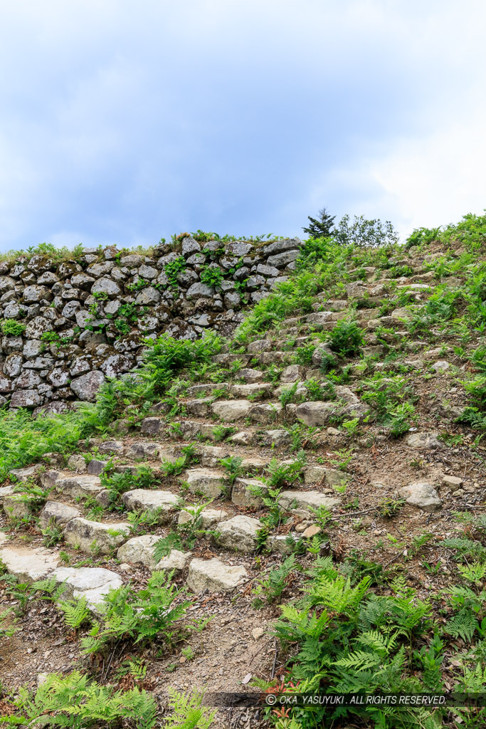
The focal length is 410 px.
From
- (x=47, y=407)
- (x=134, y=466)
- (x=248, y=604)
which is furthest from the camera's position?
(x=47, y=407)

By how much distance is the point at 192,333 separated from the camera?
11.1m

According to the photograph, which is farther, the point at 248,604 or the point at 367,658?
the point at 248,604

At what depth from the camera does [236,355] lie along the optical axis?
25.8 feet

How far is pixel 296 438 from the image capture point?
488cm

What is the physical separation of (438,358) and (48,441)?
20.7 feet

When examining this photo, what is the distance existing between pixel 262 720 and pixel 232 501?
90.3 inches

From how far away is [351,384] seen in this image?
18.0 feet

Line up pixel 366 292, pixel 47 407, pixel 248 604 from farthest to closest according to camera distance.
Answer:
1. pixel 47 407
2. pixel 366 292
3. pixel 248 604

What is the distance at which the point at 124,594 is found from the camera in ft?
10.7

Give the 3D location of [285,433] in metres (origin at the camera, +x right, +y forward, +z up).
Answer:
(0.54, 5.13, -0.87)

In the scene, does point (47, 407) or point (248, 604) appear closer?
point (248, 604)

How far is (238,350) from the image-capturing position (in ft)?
26.7

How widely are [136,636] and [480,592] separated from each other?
7.83 ft

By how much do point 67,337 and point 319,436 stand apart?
9.01 m

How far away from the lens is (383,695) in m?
2.00

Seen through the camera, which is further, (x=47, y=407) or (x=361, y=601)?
(x=47, y=407)

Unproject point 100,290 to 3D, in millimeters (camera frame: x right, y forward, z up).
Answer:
(-4080, 11625, 2111)

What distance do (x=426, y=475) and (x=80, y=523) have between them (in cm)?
383

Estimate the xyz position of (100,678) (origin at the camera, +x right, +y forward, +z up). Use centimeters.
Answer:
(-101, 287, -222)

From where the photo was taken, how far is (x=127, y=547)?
4.18m

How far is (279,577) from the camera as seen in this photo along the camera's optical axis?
9.93 feet

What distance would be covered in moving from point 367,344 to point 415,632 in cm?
442
